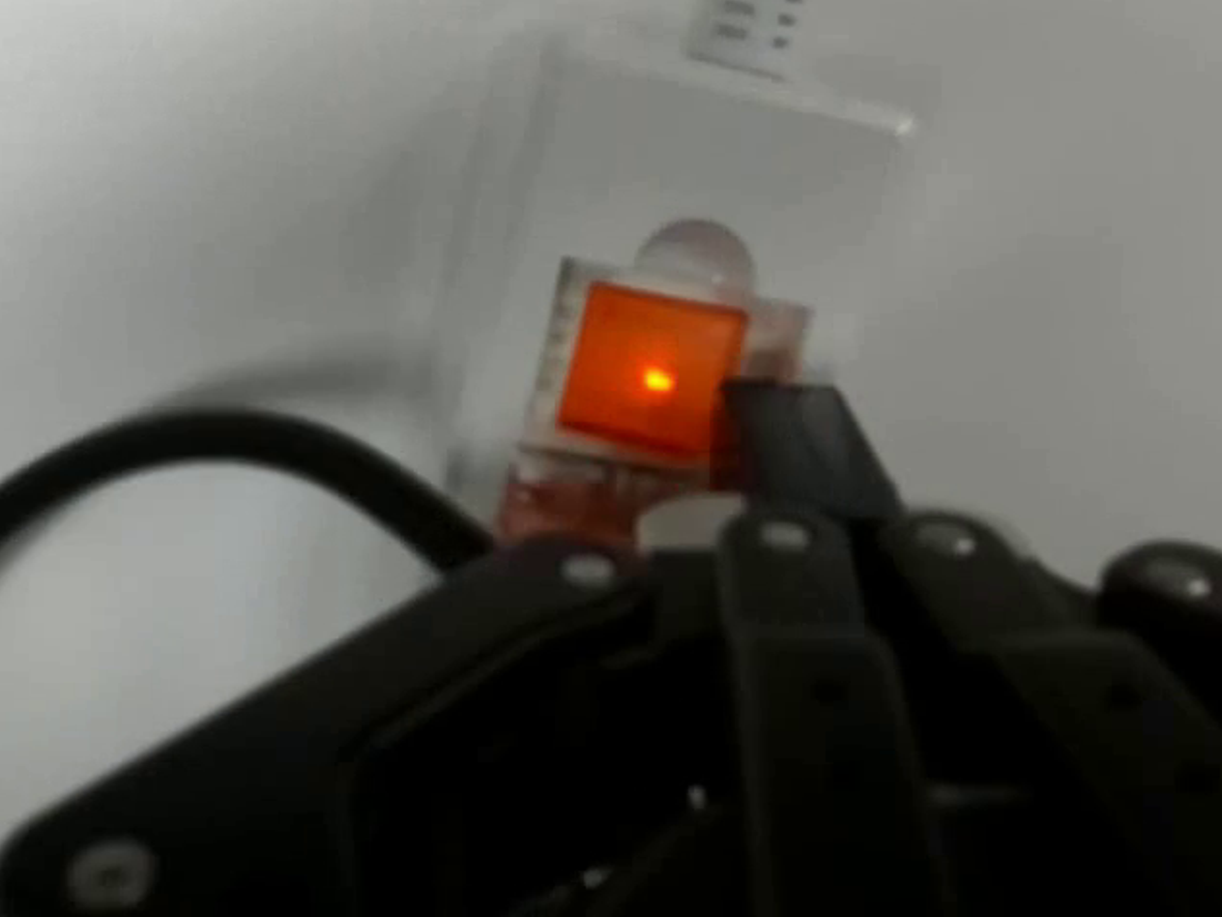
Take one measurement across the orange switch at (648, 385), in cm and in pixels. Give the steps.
Actual size ≈ 2.0 cm
Endpoints: (634, 445), (670, 298)
Size in the image = sqrt((670 - 634)^2 + (445 - 298)^2) = 151 px
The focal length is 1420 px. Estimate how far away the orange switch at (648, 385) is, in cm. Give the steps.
Depth = focal length * actual size / size in the image = 1420 * 2.0 / 151 = 18.8 cm
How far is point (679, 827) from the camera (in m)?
0.10
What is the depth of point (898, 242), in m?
0.22
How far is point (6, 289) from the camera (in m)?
0.20
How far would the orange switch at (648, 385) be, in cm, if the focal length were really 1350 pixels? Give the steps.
Depth = focal length * actual size / size in the image = 1350 * 2.0 / 151 = 17.9 cm
